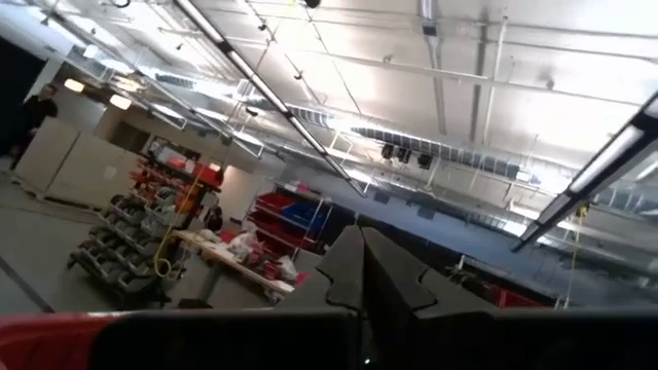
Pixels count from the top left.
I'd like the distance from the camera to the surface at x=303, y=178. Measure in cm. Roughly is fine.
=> 618
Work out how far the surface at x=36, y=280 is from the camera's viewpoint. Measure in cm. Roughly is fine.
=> 279
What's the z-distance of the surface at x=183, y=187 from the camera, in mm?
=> 3177
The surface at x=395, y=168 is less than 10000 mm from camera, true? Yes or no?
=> Yes
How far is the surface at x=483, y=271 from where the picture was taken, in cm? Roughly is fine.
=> 513
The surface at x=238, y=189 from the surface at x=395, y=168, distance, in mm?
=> 2729
